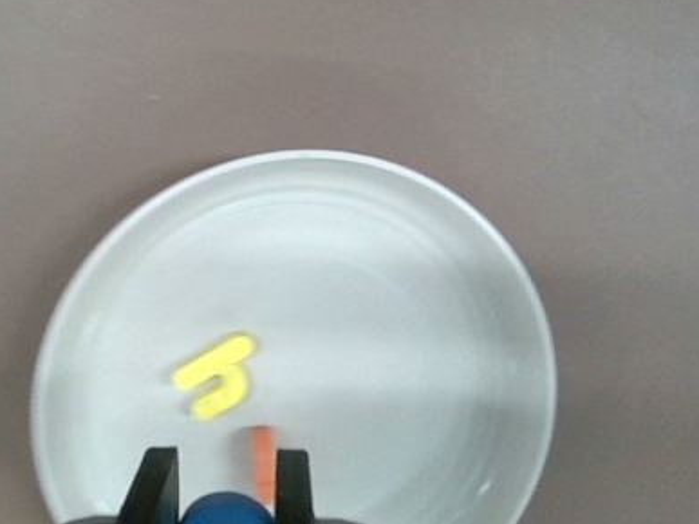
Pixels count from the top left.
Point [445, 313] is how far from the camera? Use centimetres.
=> 28.7cm or so.
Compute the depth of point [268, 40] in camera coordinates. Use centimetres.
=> It's 26.4cm away.
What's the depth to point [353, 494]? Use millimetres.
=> Estimated at 296mm.
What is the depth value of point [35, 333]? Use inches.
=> About 10.3in.
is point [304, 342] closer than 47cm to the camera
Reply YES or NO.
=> YES.
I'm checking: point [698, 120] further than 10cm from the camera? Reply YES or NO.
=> YES.
